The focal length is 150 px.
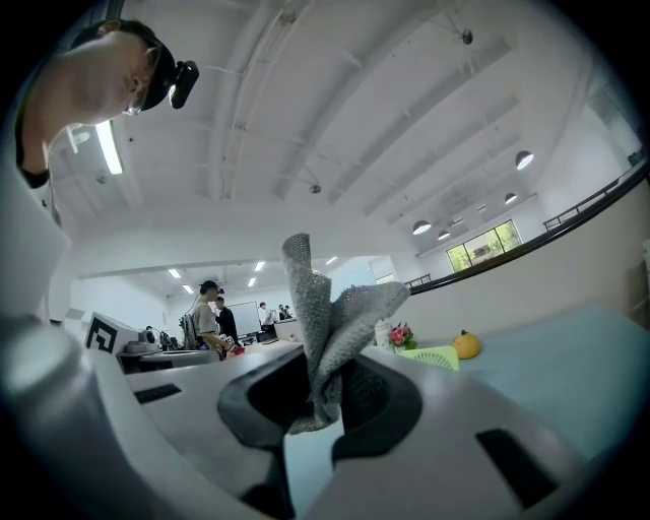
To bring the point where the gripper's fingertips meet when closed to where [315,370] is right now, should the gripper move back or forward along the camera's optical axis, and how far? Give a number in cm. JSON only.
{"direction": "back", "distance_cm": 1.9}

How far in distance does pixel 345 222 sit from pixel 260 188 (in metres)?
2.312

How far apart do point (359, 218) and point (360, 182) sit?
3.967ft

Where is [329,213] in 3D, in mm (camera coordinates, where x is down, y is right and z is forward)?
(-1304, 103, 3857)

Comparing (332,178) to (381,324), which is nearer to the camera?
(381,324)

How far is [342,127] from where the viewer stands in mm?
2063

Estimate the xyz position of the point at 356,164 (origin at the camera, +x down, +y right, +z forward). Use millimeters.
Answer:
(-2170, 681, 2937)

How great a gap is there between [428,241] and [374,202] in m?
3.340

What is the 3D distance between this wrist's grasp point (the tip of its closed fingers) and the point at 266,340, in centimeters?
269.4

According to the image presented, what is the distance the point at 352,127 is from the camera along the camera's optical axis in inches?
82.80

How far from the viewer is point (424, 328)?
0.599 meters

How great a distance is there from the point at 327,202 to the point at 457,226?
16.422 feet

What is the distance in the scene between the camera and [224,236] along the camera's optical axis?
7.533 feet

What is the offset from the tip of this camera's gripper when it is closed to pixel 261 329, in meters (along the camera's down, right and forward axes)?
(1.065, -1.083, 2.272)

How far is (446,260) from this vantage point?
5.328m

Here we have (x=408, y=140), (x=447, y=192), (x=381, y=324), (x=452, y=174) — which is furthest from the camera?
(x=447, y=192)

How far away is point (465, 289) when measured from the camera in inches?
18.16

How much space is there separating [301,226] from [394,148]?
8.677 ft

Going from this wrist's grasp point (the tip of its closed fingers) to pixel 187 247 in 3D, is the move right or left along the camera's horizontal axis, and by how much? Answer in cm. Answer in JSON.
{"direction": "left", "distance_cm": 214.5}

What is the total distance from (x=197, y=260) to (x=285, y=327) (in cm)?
169.4

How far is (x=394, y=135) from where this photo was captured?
2.299m

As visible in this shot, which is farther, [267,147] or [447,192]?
[447,192]

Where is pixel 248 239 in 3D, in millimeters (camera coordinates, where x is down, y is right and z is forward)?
(-440, -1371, 2527)

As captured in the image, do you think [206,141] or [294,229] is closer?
[206,141]

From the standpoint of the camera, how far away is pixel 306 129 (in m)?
1.922

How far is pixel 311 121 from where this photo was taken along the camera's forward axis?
181.1 centimetres

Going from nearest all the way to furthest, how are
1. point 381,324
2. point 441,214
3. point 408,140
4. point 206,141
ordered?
1. point 381,324
2. point 206,141
3. point 408,140
4. point 441,214
